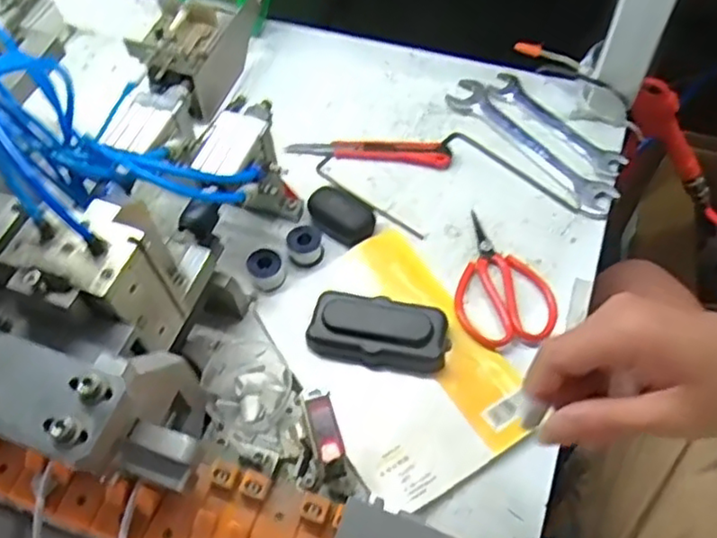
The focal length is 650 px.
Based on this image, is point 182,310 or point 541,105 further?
point 541,105

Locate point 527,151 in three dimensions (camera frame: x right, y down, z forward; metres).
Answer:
(0.158, -0.110, 0.615)

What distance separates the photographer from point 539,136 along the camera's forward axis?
0.62 meters

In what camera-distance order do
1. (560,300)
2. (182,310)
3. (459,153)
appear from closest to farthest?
(182,310), (560,300), (459,153)

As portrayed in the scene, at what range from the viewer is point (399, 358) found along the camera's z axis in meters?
0.49

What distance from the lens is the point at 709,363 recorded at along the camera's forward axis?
314 millimetres

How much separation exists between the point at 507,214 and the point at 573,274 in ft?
0.25

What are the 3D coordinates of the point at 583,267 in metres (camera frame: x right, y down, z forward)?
(0.187, -0.001, 0.546)

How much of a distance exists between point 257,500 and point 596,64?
0.50 meters

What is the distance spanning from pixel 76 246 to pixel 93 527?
147mm

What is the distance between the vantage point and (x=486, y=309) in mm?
526

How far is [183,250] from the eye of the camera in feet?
1.51

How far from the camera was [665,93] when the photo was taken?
65.7 cm

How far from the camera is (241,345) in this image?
0.53 meters

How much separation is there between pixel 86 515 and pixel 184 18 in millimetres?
459

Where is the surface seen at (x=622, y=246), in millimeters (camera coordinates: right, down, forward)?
(454, -39, 1129)

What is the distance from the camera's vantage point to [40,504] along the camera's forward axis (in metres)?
0.34

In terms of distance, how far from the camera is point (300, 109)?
64.5 cm

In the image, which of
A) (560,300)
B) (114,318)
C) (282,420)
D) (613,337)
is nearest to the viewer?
(613,337)

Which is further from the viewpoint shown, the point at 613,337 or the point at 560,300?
the point at 560,300

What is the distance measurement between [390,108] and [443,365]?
0.919 feet

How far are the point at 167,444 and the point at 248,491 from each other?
1.98 inches

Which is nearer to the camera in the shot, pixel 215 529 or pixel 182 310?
pixel 215 529
